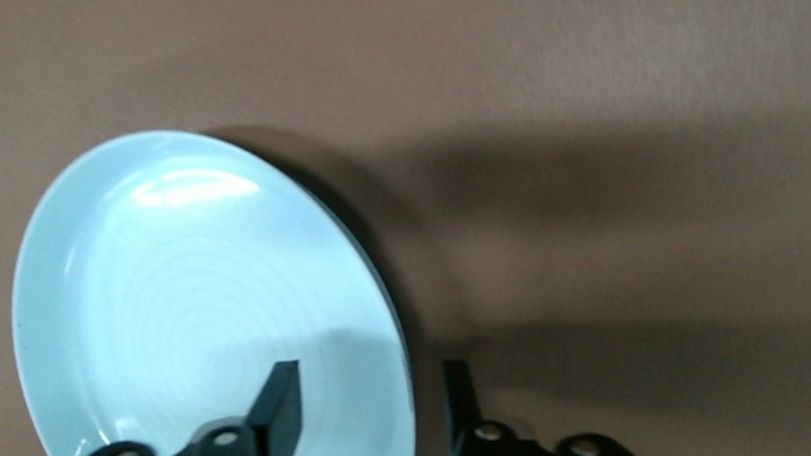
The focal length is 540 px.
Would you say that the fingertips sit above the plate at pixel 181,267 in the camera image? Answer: no
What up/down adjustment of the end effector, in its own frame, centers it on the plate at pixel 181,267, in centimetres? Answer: up 2.3 centimetres
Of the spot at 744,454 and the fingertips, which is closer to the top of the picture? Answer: the fingertips
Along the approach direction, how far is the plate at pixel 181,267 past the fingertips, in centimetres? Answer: 5.7 centimetres
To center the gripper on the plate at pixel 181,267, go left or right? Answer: left
